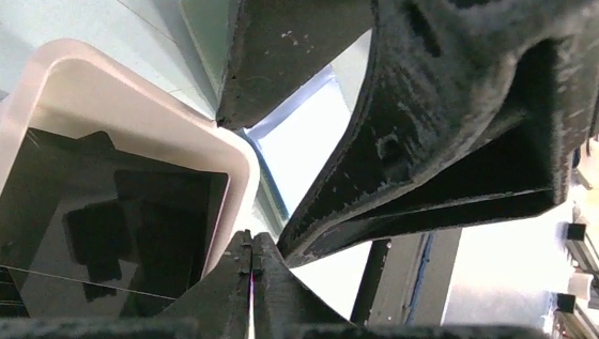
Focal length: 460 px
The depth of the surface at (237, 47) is 137 millimeters.
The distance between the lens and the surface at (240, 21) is 129 millimeters.
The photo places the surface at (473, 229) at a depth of 514 millimeters.
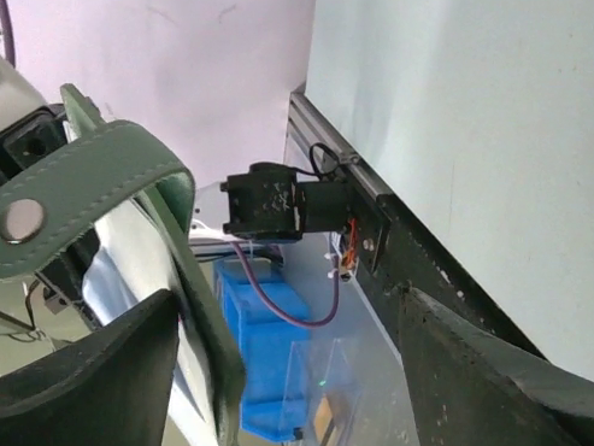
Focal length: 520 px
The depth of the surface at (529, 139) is 346 millimeters.
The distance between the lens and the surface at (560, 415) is 60 millimeters.
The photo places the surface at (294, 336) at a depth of 805 millimeters.
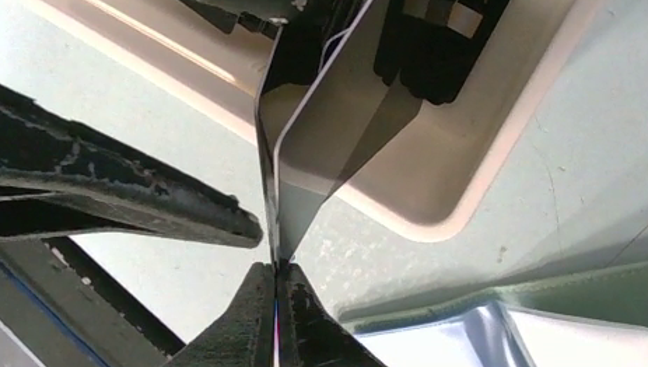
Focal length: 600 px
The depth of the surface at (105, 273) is 370 millimeters.
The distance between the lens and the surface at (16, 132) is 76 millimeters.
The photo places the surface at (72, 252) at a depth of 377 millimeters.
